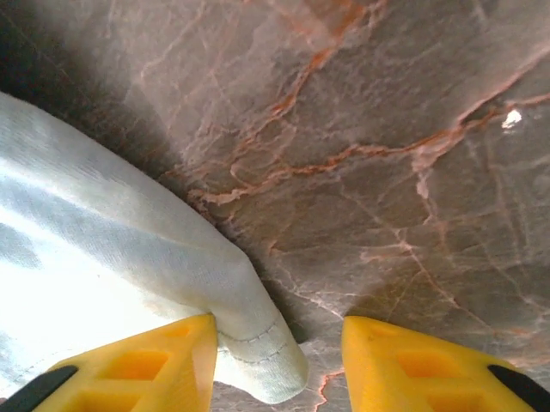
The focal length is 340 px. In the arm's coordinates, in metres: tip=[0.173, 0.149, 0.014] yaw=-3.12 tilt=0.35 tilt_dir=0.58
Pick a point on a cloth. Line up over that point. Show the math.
Cloth: pixel (107, 259)
Spot straight below the gripper: (279, 329)
Error right in the picture ≈ -0.036 m
Error up in the picture ≈ 0.029 m
Picture right, in the arm's axes = (cos(yaw), sin(yaw)) = (cos(-3.12), sin(-3.12)) = (-1.000, -0.022)
Picture up, in the arm's axes = (-sin(yaw), cos(yaw)) = (0.022, -1.000)
Move = error right * picture right + error up * picture up = -0.036 * (-1.000, -0.022) + 0.029 * (0.022, -1.000) = (0.037, -0.028) m
New position = tip + move = (0.173, 0.149) + (0.037, -0.028) = (0.210, 0.121) m
Length of the move = sqrt(0.037^2 + (-0.028)^2) = 0.046 m
Lined up before the move (within 0.02 m)? 0.046 >= 0.02, so no
